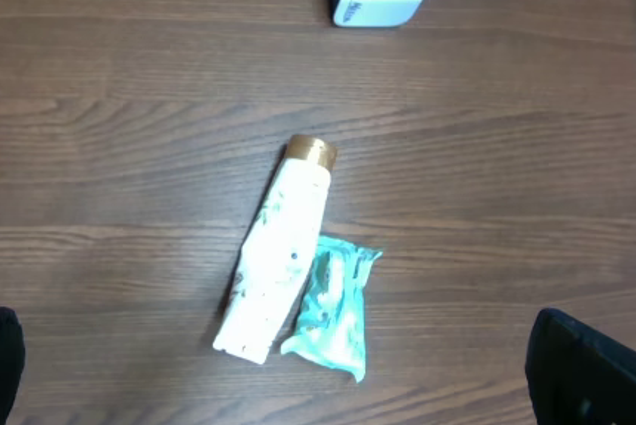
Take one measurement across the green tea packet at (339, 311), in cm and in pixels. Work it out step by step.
Actual span: about 11.4 cm
Endpoints: (321, 365), (362, 248)
Span in the image = sqrt((362 - 321)^2 + (365 - 248)^2) = 124 px
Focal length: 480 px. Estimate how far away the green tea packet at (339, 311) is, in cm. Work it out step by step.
Depth = focal length * actual span / span in the image = 480 * 11.4 / 124 = 44.1 cm
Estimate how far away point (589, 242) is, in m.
0.52
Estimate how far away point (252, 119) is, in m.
0.49
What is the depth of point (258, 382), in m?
0.44
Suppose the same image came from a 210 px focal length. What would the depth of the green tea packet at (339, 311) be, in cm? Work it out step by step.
Depth = focal length * actual span / span in the image = 210 * 11.4 / 124 = 19.3 cm
